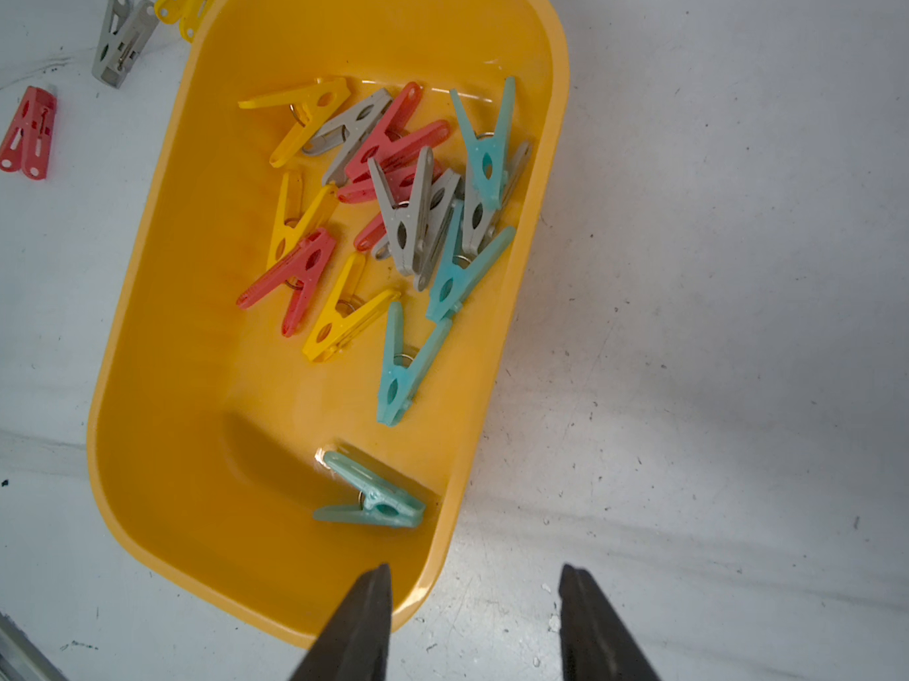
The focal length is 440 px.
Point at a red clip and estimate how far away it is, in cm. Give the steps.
Location: (26, 144)
Endpoints: (19, 169), (42, 90)
Size in the image = √((42 − 19)² + (169 − 90)²) = 82 px
Actual size ≈ 5.4 cm
Distance = focal length × actual size / size in the image = 440 × 5.4 / 82 = 29.0 cm
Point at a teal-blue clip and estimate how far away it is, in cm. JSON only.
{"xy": [387, 504], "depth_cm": 21.5}
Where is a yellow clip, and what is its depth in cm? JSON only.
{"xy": [313, 100], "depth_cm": 23.0}
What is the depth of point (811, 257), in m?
0.190
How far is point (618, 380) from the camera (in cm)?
20.4
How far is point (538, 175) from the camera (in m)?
0.153
